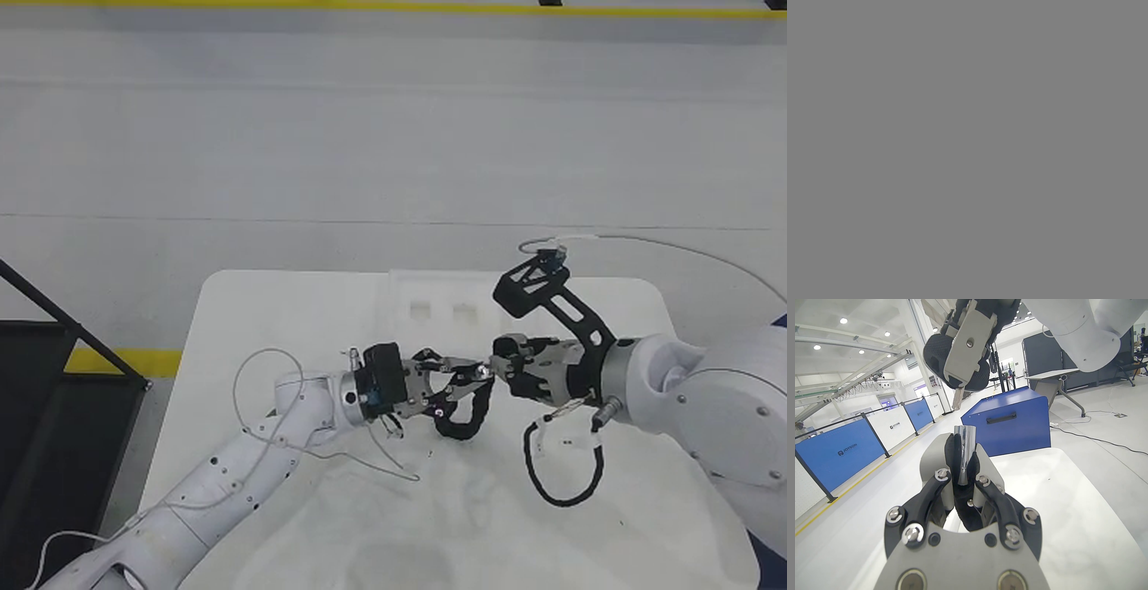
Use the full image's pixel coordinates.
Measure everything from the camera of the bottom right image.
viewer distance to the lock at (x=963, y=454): 0.12 metres
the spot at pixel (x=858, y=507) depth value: 1.72 metres
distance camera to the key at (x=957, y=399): 0.11 metres
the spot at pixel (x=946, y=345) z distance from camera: 0.11 metres
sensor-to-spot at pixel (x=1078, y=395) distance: 3.00 metres
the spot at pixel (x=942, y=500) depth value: 0.09 metres
